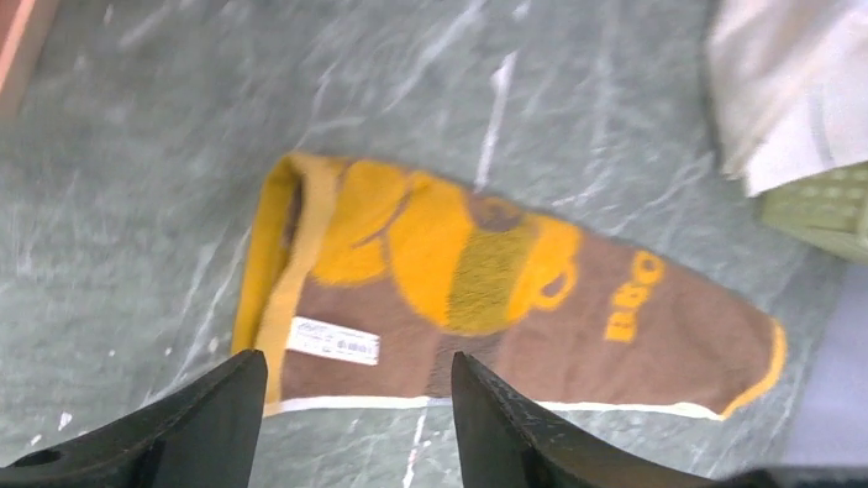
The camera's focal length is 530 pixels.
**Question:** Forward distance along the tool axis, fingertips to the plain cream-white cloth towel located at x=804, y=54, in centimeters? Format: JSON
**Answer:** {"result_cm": 26}

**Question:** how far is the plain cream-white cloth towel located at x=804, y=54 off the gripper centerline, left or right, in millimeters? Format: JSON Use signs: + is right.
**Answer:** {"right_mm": 281}

